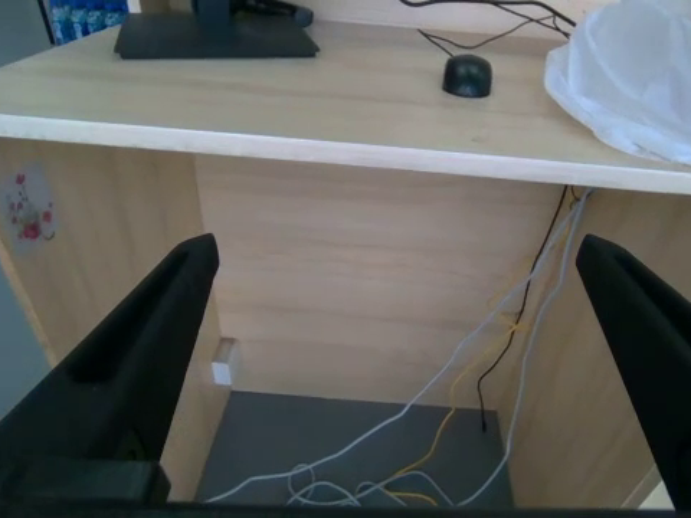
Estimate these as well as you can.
Tell me the depth offset from the point at (163, 226) to the point at (372, 406). Roughly is fine.
468 millimeters, approximately.
Tell me the depth offset from the point at (375, 174) to the point at (305, 390). Roughly is fine.
447 millimeters, approximately.
Tell me the depth offset from the point at (239, 151) to the point at (336, 59). Roughly is fine.
189 millimeters, approximately.
distance from camera to the point at (284, 376)? Roughly is fine.
Around 1325 millimeters.
What's the length of the vector from the point at (372, 406) to the point at (305, 390)? Roughly is fine.
The distance is about 198 millimeters.
Compute the norm of the vector from the point at (284, 376) to the point at (336, 59). Roughly is fine.
The distance is about 954 millimeters.
